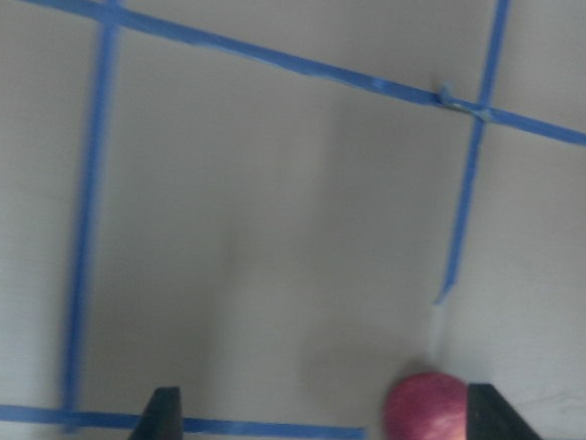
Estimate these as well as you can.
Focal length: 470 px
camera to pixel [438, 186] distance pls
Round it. roughly 13 inches
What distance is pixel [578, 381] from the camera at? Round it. roughly 15 inches
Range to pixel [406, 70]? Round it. roughly 13 inches
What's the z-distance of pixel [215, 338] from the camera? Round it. roughly 12 inches
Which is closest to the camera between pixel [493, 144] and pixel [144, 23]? pixel [144, 23]
